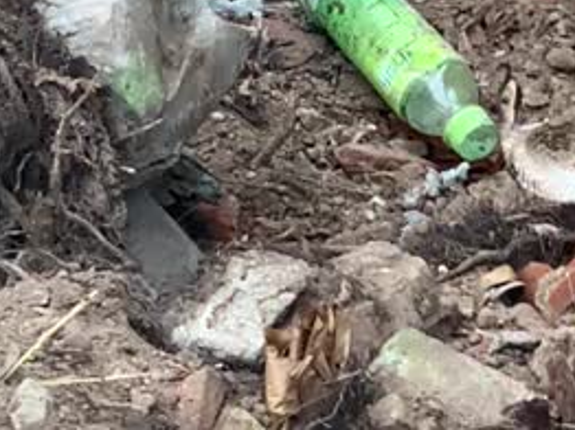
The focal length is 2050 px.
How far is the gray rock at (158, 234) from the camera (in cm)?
257.4
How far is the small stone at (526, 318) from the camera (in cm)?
256.4
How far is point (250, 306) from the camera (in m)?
2.38
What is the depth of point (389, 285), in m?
2.50
